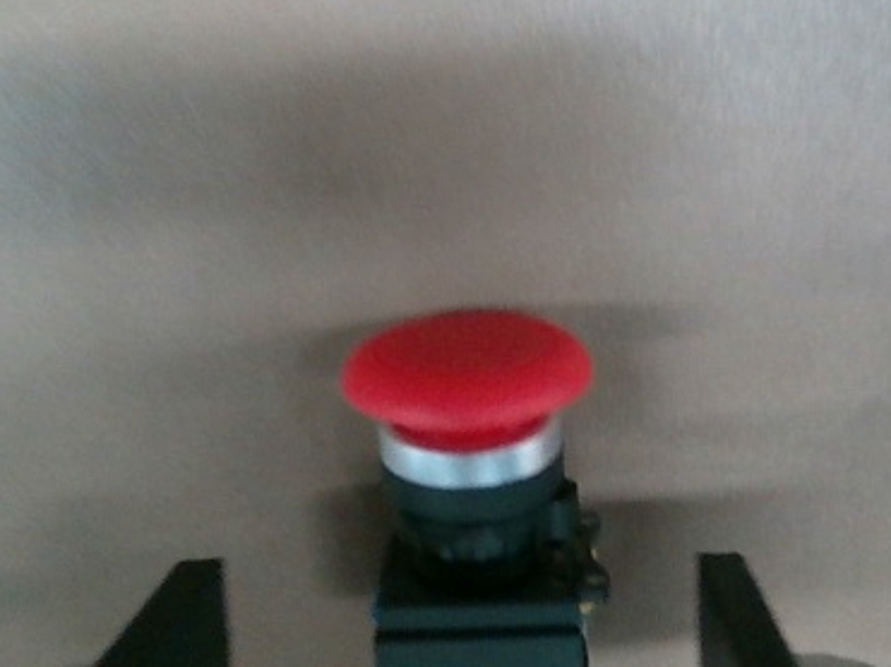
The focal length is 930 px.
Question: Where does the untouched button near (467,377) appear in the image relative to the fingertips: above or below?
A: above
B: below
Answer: A

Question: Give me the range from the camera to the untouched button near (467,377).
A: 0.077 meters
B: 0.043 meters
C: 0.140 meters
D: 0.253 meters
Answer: C

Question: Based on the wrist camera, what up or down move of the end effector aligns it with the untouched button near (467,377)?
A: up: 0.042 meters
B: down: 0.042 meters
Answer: A

